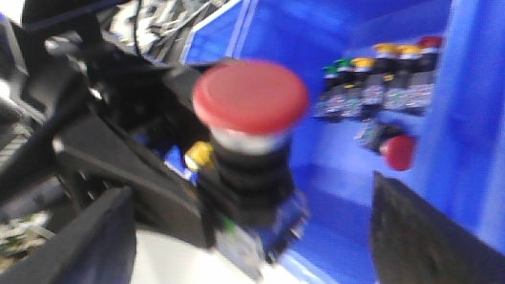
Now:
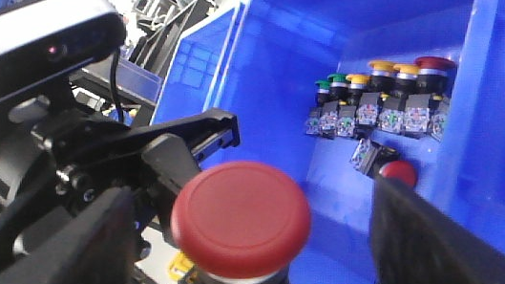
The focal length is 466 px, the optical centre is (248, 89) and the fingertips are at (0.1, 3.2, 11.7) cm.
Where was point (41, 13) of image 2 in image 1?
out of view
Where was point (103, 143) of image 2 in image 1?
[129, 71]
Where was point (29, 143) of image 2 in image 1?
[64, 68]
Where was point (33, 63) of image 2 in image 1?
out of view
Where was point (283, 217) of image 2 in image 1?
[285, 95]
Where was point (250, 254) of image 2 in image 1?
[257, 115]
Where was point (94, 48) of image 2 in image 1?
out of view
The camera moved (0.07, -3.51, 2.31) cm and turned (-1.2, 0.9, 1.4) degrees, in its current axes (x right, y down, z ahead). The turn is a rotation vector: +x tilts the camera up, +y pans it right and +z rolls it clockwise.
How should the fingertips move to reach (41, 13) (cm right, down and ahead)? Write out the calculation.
In image 1: out of view, so can't triangulate
Estimated depth ≈ 19.4 cm
Right of the camera = (x - centre x) * depth / focal length = (41 - 248) * 19.4 / 466 = -8.6 cm
Down from the camera = (y - centre y) * depth / focal length = (13 - 89) * 19.4 / 466 = -3.2 cm
Offset = (right, down, depth) - fingertips = (-8.6, -3.2, 19.4) - (0.1, 3.2, 11.7) = (-8.7, -6.4, 7.7) cm
Between the fingers? no
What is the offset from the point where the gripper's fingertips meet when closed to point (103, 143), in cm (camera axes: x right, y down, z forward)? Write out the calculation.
In image 1: (129, 71)
Lens distortion: small
Corrected for the turn = (129, 71) rotated by (1.2, -0.9, -1.4) degrees = (121, 64)
Parallax in y = 64 - 143 = -79 px
Pixels from centre = 64 - 89 = -25 px
Depth = (focal length * move down - pixels from centre * move ahead) / parallax = (466 * (-3.51) - (-25) * 2.31) / (-79) = (-1635.66 - (-57.75)) / (-79) = -1577.91 / (-79) = 20.0 cm
Right of the camera = (x - centre x) * depth / focal length = (103 - 248) * 20.0 / 466 = -6.2 cm
Down from the camera = (y - centre y) * depth / focal length = (143 - 89) * 20.0 / 466 = 2.3 cm
Offset = (right, down, depth) - fingertips = (-6.2, 2.3, 20.0) - (0.1, 3.2, 11.7) = (-6.3, -0.9, 8.3) cm
Between the fingers? no
